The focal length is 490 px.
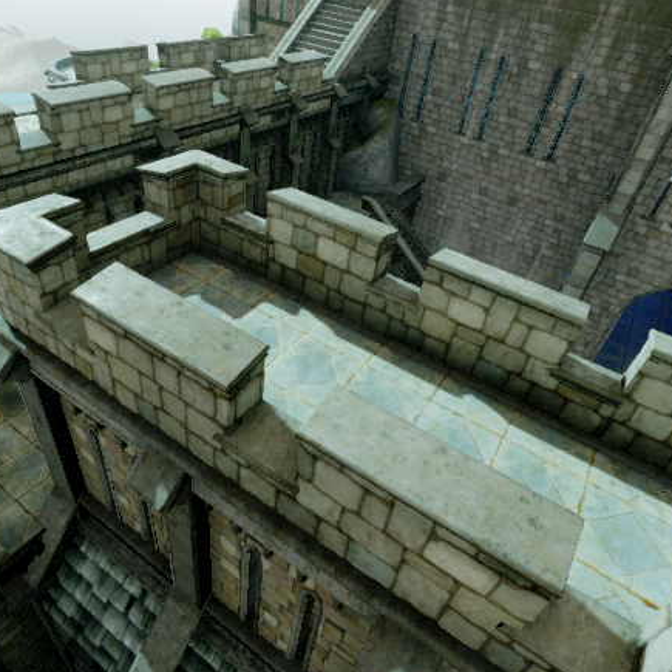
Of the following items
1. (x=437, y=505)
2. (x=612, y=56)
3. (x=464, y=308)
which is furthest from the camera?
(x=612, y=56)

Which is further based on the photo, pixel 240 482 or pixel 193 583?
pixel 193 583

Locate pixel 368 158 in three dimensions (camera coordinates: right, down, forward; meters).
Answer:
(1.55, -8.55, 23.41)

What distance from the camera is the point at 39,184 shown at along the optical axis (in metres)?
11.1

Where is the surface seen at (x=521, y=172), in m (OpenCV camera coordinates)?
(8.44, -7.50, 22.47)

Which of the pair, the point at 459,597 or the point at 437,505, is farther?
the point at 459,597

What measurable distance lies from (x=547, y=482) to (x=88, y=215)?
1242cm

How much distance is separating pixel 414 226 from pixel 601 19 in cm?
1144

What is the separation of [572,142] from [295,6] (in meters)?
15.4

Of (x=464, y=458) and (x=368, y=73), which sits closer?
(x=464, y=458)

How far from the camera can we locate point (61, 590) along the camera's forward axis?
9970 mm

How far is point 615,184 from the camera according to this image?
17.6 meters

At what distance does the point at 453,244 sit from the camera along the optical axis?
25489 mm

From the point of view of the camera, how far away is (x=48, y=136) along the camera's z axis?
434 inches

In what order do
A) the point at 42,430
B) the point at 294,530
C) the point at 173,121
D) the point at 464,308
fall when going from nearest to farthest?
the point at 294,530 < the point at 464,308 < the point at 42,430 < the point at 173,121

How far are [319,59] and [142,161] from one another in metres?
8.57

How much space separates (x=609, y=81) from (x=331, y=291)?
18126 mm

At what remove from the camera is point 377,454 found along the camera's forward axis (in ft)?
13.5

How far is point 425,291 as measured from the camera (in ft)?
22.9

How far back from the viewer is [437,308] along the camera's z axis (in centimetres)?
698

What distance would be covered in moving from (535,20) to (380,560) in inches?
872

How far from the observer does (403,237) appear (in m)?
23.2

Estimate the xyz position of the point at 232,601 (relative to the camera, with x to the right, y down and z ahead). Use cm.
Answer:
(-167, 426, 809)
